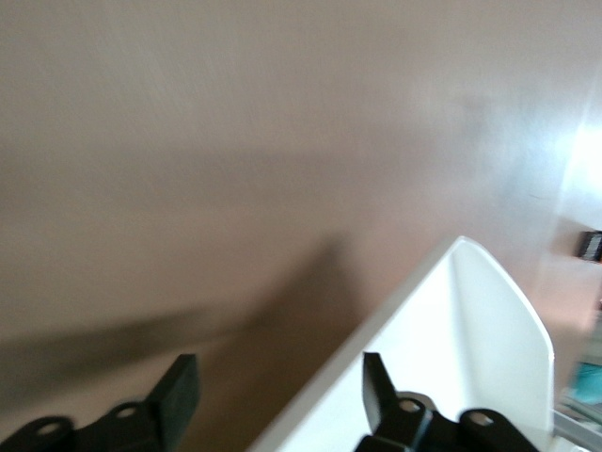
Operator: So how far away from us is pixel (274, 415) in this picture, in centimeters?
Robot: 26 cm.
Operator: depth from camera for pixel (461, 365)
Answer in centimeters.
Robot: 30 cm.
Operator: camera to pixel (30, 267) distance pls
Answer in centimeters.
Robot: 15 cm.
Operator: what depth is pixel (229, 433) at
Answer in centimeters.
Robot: 24 cm.
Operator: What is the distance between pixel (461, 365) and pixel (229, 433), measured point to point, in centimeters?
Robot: 19 cm.
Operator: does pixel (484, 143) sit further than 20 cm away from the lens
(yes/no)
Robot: Yes.
